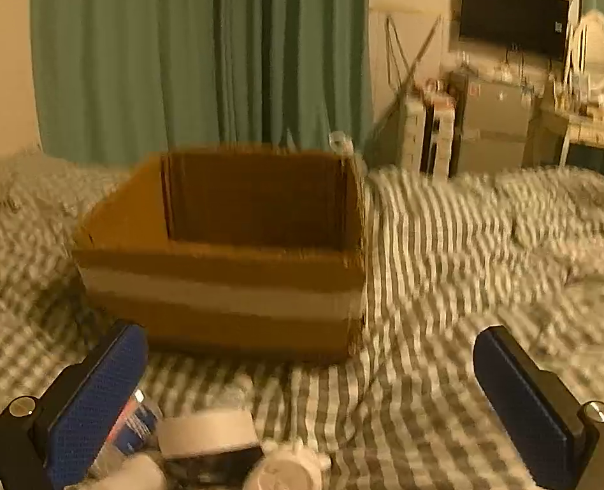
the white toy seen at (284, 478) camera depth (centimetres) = 22.5
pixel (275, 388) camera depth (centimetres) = 37.3
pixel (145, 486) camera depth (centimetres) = 24.1
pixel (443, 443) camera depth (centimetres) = 22.9
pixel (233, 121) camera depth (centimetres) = 243.9
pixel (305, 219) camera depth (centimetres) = 55.5
